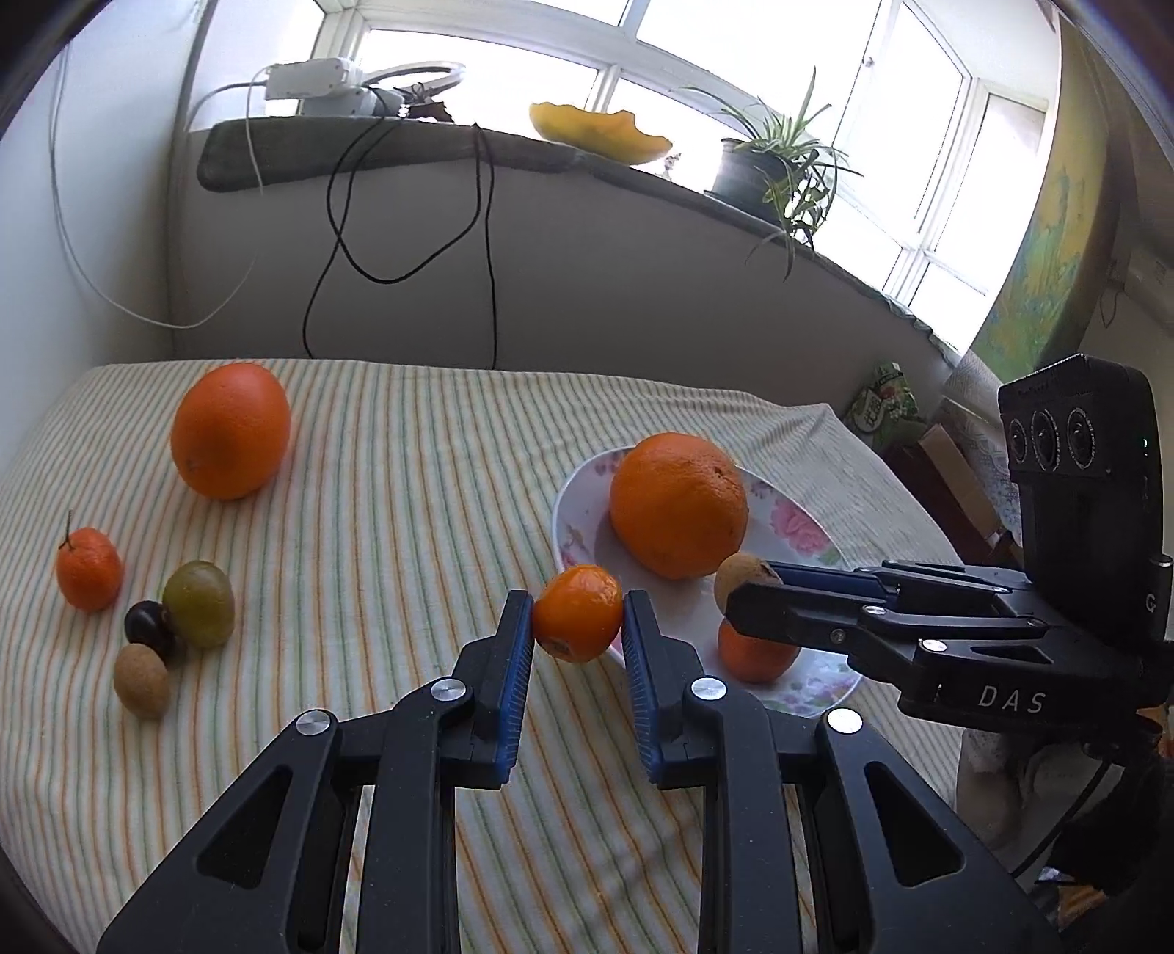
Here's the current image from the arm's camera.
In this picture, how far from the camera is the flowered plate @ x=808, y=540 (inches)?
9.8
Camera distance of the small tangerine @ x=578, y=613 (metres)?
0.108
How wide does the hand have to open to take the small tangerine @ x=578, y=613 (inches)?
0.9
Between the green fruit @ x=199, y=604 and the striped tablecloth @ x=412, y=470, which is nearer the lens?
green fruit
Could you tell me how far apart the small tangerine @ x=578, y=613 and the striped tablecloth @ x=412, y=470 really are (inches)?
6.4
